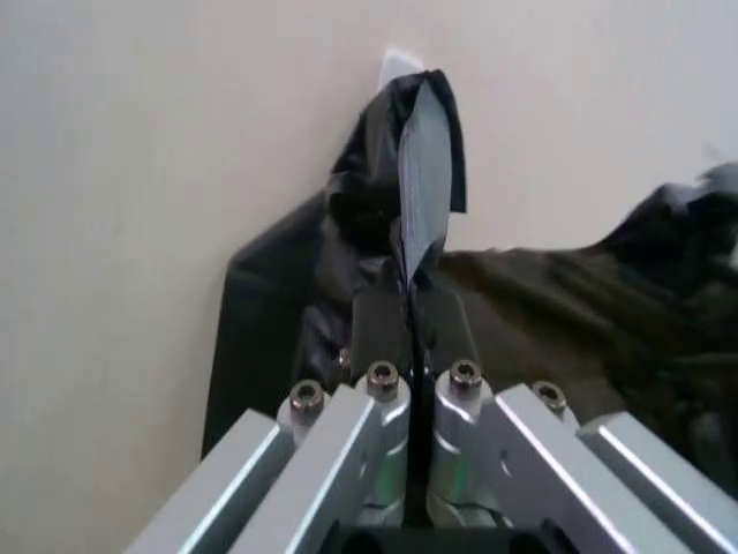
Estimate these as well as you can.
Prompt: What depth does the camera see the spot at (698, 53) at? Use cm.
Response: 53.0 centimeters.

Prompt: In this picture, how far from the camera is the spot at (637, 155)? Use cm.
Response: 54.6 centimeters.

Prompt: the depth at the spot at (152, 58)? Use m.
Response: 0.339 meters.

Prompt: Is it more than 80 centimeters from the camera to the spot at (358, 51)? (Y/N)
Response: N.

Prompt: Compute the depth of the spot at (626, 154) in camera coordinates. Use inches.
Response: 21.2 inches.

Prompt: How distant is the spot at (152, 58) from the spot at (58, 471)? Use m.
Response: 0.344 meters.

